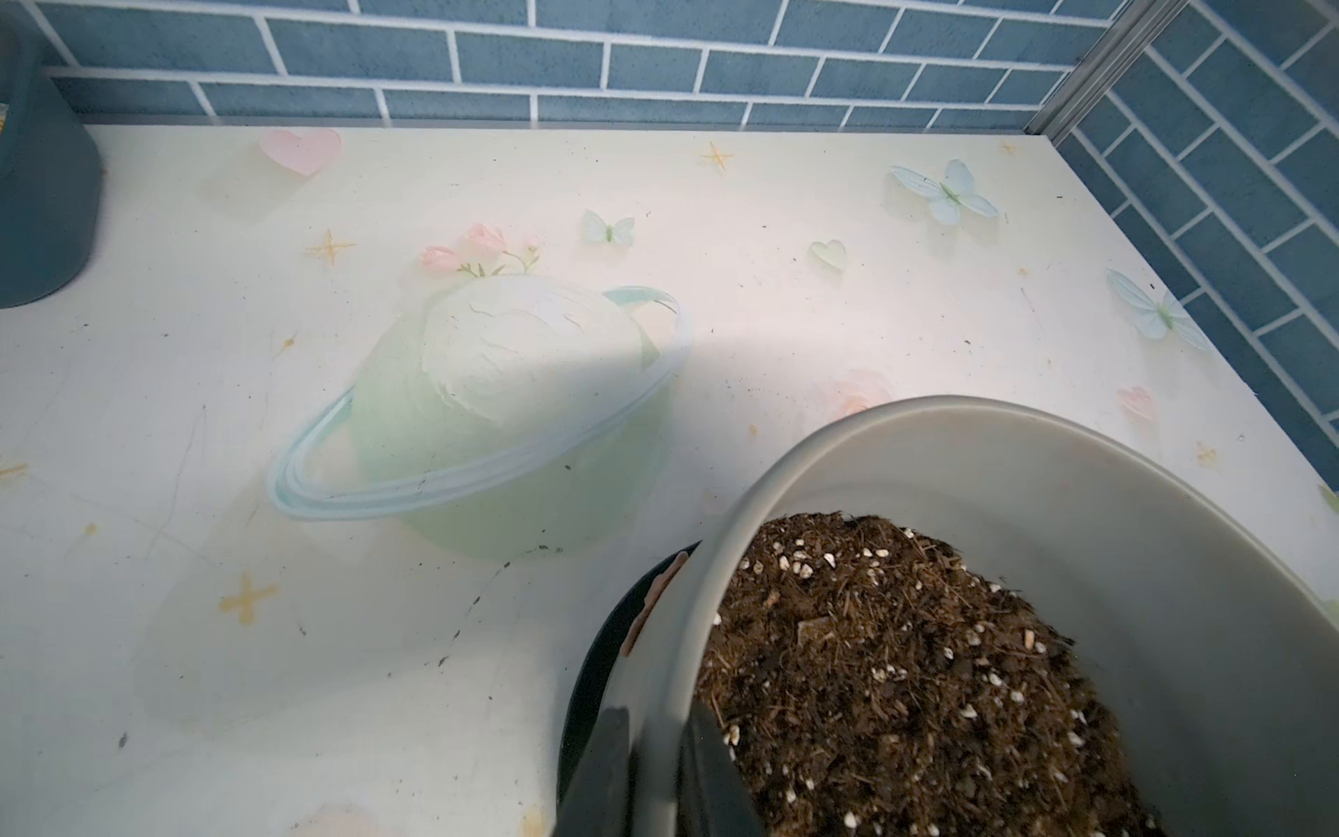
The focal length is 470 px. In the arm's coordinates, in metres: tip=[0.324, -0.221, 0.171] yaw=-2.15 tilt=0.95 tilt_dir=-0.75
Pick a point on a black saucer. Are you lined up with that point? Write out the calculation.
Black saucer: pixel (588, 692)
Where the gripper would land, going straight down: (585, 705)
Gap right in the picture ≈ 0.002 m
Gap up in the picture ≈ 0.005 m
Picture right, in the arm's axes = (cos(yaw), sin(yaw)) = (cos(-2.15), sin(-2.15)) = (-0.547, -0.837)
Picture up, in the arm's axes = (-sin(yaw), cos(yaw)) = (0.837, -0.547)
Move = gap right × picture right + gap up × picture up = 0.002 × (-0.547, -0.837) + 0.005 × (0.837, -0.547) = (0.003, -0.004) m
Goal = tip + move = (0.324, -0.221) + (0.003, -0.004) = (0.327, -0.225) m
Length of the move = √(0.003² + (-0.004)²) = 0.005 m
Lined up (within 0.02 m)? 0.005 < 0.02, so yes
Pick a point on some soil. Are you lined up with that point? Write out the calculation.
Soil: pixel (909, 710)
Where the gripper would land, going straight down: (585, 705)
Gap right in the picture ≈ 0.097 m
Gap up in the picture ≈ -0.002 m
Picture right, in the arm's axes = (cos(yaw), sin(yaw)) = (cos(-2.15), sin(-2.15)) = (-0.547, -0.837)
Picture up, in the arm's axes = (-sin(yaw), cos(yaw)) = (0.837, -0.547)
Move = gap right × picture right + gap up × picture up = 0.097 × (-0.547, -0.837) + (-0.002) × (0.837, -0.547) = (-0.055, -0.080) m
Goal = tip + move = (0.324, -0.221) + (-0.055, -0.080) = (0.269, -0.301) m
Length of the move = √((-0.055)² + (-0.080)²) = 0.097 m
Lined up (within 0.02 m)? 0.097 ≥ 0.02, so no
